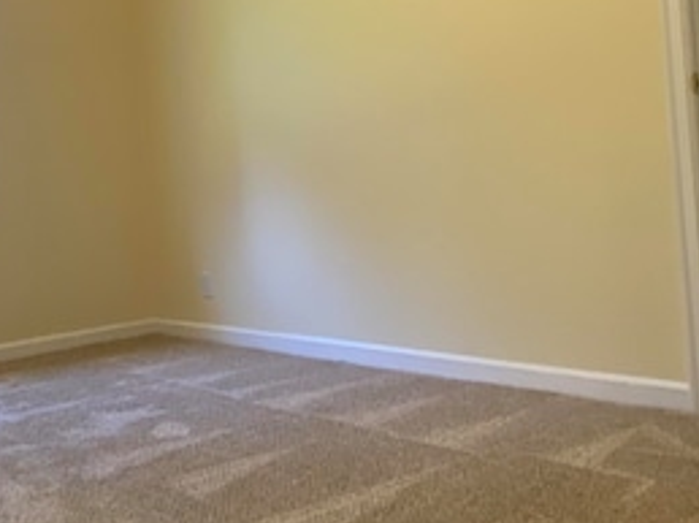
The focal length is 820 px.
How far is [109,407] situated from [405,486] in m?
1.22

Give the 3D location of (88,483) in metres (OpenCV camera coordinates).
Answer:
(-0.65, 0.54, 2.02)

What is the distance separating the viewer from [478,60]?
2.90 m

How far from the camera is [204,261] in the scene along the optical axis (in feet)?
13.3

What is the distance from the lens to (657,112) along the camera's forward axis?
2537 millimetres

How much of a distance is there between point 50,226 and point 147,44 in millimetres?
1106

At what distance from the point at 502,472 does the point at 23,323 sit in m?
2.57

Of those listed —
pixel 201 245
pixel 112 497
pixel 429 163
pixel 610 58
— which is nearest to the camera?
pixel 112 497

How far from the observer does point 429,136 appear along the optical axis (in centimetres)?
307

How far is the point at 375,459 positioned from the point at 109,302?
93.8 inches

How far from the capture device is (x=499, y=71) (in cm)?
286

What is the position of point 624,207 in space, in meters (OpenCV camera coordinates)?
(0.81, -0.18, 2.65)

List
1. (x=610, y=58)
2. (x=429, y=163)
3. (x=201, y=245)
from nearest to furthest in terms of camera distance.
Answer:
(x=610, y=58)
(x=429, y=163)
(x=201, y=245)

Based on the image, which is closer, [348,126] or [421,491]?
[421,491]

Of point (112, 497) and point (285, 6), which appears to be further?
point (285, 6)

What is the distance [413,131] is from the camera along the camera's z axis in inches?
123

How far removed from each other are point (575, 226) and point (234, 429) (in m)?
1.24

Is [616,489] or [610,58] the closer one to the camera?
[616,489]

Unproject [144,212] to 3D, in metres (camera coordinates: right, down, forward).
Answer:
(-1.10, -0.27, 4.30)

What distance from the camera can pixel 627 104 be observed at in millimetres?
2597

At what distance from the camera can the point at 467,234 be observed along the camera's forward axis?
301 centimetres

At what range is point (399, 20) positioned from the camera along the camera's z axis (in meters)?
3.10

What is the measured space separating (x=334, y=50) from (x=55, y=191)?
1601 mm
